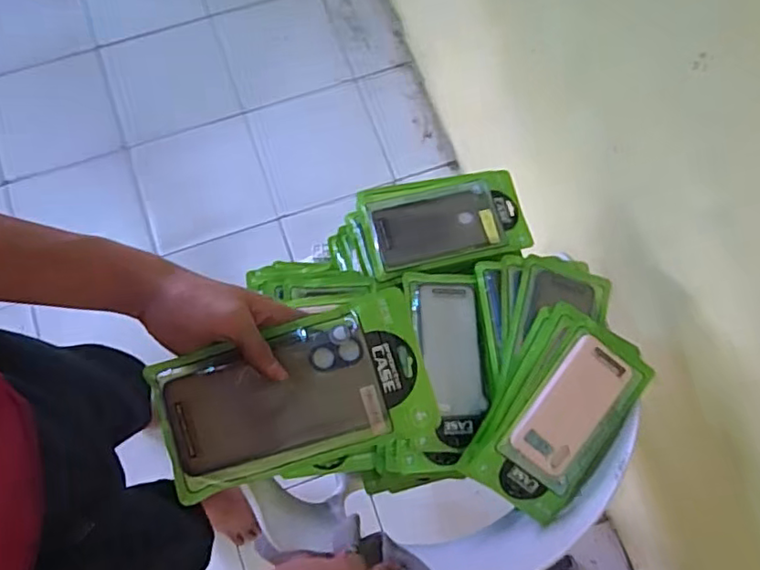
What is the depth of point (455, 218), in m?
0.762
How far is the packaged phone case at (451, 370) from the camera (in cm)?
71.5
